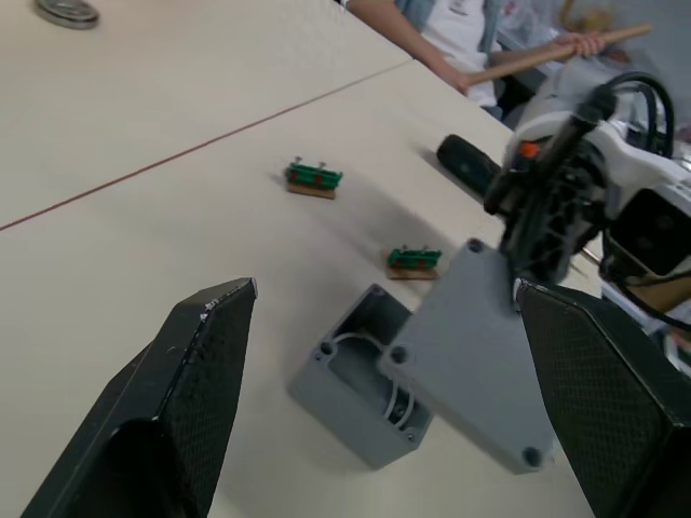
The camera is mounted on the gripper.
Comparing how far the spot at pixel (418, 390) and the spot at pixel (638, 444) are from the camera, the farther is the spot at pixel (418, 390).
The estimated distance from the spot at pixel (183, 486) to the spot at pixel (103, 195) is 26.9 cm.
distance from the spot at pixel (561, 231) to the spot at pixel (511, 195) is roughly 3.1 cm
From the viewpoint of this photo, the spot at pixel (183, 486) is 6.3 cm away.
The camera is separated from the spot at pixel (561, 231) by 21.0 cm.
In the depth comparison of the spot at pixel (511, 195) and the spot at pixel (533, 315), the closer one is the spot at pixel (533, 315).
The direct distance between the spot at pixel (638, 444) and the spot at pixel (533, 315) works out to 3.8 cm.
